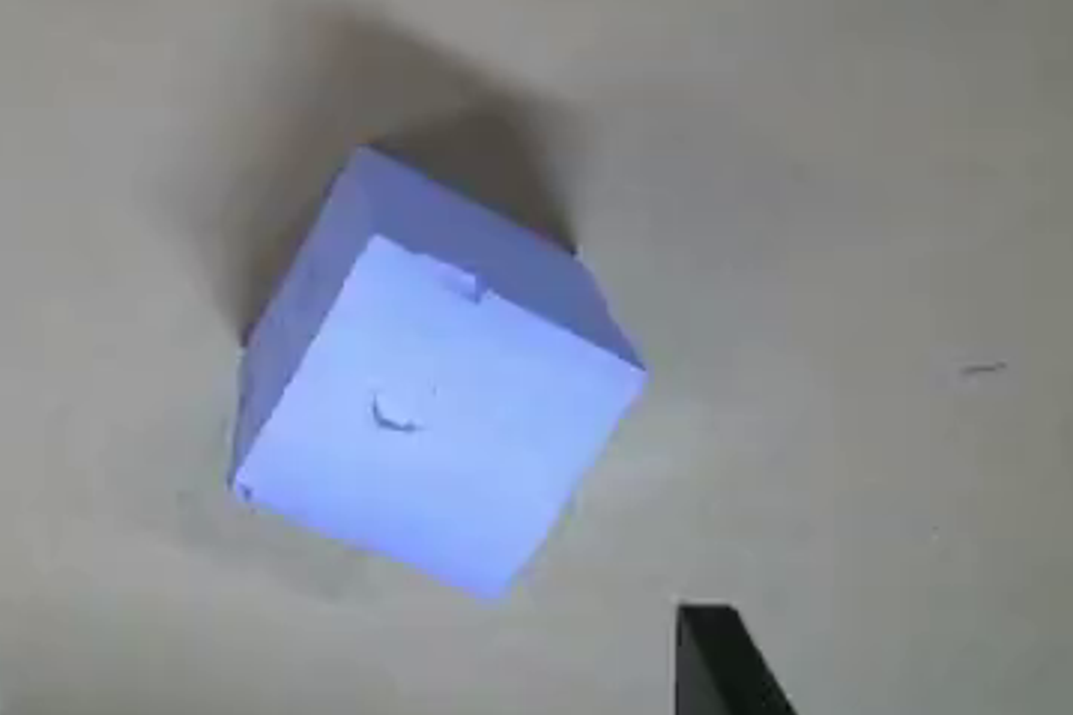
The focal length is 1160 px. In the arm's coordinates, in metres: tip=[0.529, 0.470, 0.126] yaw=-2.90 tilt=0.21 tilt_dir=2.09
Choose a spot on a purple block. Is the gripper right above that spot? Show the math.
Purple block: at (440, 366)
Going straight down, the gripper lands at: (342, 398)
Error right in the image ≈ 0.019 m
Error up in the image ≈ 0.006 m
Image right, in the arm's axes = (cos(yaw), sin(yaw)) = (cos(-2.90), sin(-2.90)) = (-0.971, -0.239)
Image up, in the arm's axes = (-sin(yaw), cos(yaw)) = (0.239, -0.971)
Move = error right * image right + error up * image up = 0.019 * (-0.971, -0.239) + 0.006 * (0.239, -0.971) = (-0.017, -0.010) m
New position = tip + move = (0.529, 0.470) + (-0.017, -0.010) = (0.512, 0.460) m
Distance to move = sqrt((-0.017)^2 + (-0.010)^2) = 0.01972 m
Lined up (within 0.02 m)? 0.01972 < 0.02, so yes
